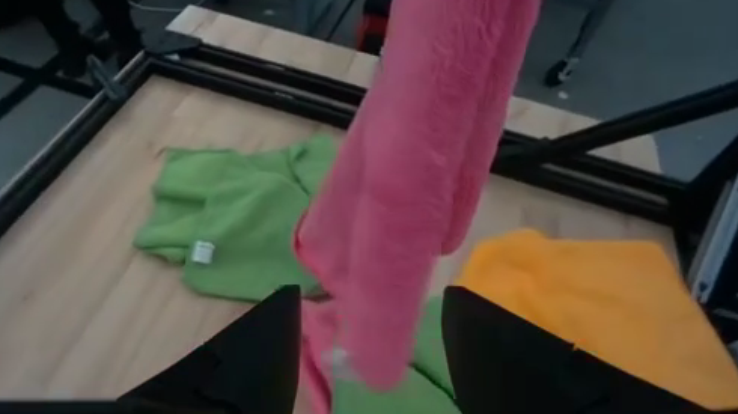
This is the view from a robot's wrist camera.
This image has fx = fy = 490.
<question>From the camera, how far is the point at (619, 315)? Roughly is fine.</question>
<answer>That's 53 cm.</answer>
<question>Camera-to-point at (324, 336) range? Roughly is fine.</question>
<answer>Somewhere near 41 cm.</answer>
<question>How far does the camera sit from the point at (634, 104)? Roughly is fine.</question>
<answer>Maybe 230 cm.</answer>
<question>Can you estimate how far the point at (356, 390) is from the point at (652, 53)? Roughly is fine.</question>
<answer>That's roughly 283 cm.</answer>
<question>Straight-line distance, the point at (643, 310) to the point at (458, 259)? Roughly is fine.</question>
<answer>About 21 cm, straight-line.</answer>
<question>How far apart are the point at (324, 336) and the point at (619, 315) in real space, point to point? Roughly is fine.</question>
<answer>About 33 cm apart.</answer>
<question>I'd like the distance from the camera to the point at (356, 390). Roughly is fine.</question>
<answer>39 cm.</answer>
